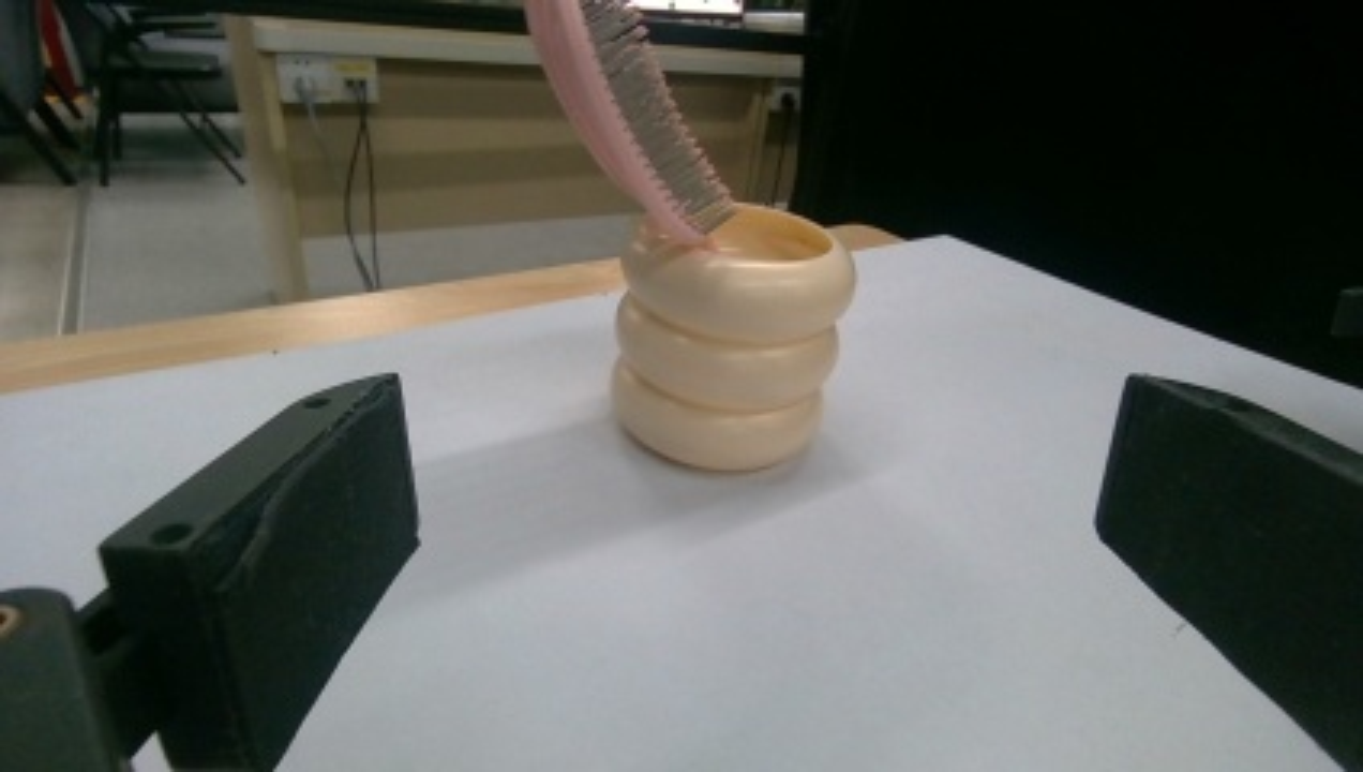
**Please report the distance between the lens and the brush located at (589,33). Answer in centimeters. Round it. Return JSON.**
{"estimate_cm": 22}

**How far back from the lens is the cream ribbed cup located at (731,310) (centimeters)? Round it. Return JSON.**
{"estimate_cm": 27}

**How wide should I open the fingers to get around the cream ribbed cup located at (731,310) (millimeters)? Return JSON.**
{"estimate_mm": 96}

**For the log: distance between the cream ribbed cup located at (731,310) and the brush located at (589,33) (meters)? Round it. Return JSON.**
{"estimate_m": 0.11}

